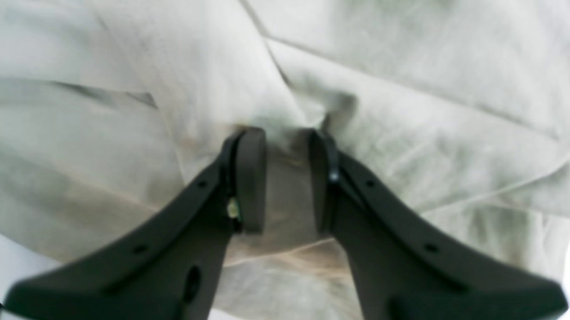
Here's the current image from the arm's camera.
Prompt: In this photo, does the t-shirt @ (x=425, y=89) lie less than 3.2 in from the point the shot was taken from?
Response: no

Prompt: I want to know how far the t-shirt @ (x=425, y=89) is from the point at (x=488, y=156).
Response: I get 2.1 in.

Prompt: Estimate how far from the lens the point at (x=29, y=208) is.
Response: Close to 6.7 in.

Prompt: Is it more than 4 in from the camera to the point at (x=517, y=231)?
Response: yes

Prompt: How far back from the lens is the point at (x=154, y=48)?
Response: The point at (x=154, y=48) sits about 5.8 in away.

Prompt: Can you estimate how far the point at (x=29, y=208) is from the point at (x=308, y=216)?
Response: ~7.6 in

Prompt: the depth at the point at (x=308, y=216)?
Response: The depth is 6.1 in.

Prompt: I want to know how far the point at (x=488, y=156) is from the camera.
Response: Close to 5.6 in.

